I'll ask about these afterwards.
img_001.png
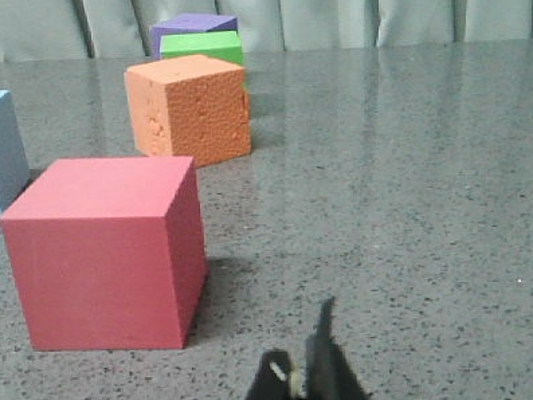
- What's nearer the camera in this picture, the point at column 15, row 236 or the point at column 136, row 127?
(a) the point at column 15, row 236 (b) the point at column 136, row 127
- (a)
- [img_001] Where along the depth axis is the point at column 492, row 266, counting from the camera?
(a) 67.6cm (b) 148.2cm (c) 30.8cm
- (c)
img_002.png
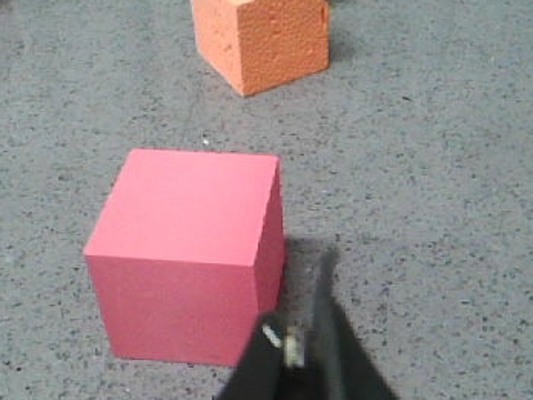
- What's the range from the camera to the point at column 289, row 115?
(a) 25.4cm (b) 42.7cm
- (b)
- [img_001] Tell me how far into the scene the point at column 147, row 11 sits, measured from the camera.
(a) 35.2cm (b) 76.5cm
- (b)
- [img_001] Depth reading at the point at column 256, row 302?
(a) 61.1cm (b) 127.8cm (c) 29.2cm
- (c)
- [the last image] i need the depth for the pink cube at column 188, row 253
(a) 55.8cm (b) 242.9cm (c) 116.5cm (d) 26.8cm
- (d)
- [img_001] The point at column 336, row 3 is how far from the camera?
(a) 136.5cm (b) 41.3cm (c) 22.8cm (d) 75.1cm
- (d)
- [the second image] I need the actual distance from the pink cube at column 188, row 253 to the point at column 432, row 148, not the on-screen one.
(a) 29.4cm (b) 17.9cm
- (b)
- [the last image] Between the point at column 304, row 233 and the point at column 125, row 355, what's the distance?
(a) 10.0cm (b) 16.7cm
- (a)
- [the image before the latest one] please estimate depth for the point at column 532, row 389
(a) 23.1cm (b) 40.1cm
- (a)
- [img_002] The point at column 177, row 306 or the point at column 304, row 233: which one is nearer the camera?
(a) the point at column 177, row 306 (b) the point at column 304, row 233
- (a)
